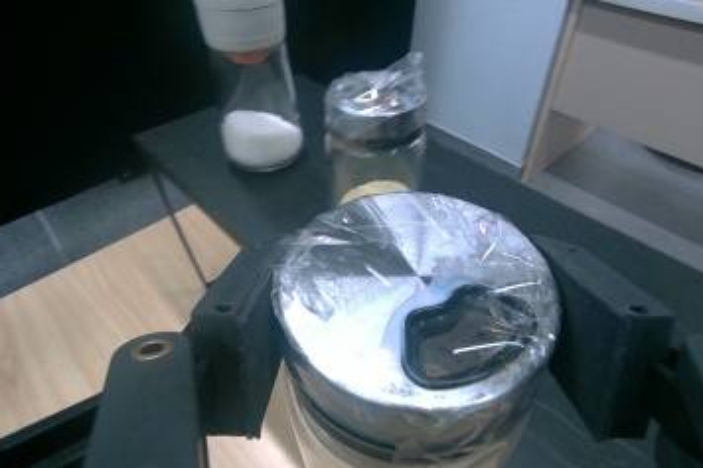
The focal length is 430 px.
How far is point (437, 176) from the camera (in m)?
0.384
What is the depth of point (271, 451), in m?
0.439
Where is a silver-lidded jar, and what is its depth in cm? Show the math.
Position in the image: (415, 301)
Edge pixels: (287, 332), (555, 332)
Apparent size = 555 − 287 = 268 px
Physical size ≈ 5.0 cm
Depth = focal length × physical size / apparent size = 430 × 5.0 / 268 = 8.0 cm
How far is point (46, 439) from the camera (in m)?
0.063
